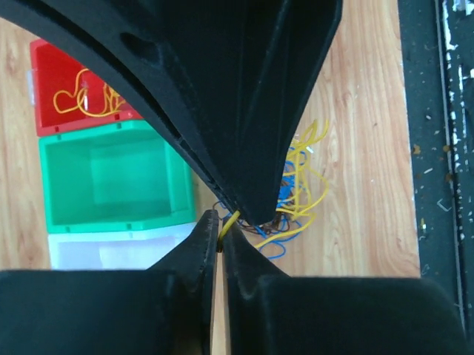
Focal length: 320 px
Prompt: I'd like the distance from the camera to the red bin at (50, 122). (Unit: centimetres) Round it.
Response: I'd estimate 39 cm.

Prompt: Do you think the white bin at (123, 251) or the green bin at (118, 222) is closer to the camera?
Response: The green bin, by the look of it.

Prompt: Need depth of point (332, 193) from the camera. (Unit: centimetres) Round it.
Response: About 36 cm.

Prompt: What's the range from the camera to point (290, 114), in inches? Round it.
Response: I'd estimate 4 in.

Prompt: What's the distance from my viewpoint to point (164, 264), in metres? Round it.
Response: Point (164, 264) sits about 0.08 m away.

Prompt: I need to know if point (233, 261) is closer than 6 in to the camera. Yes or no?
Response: Yes

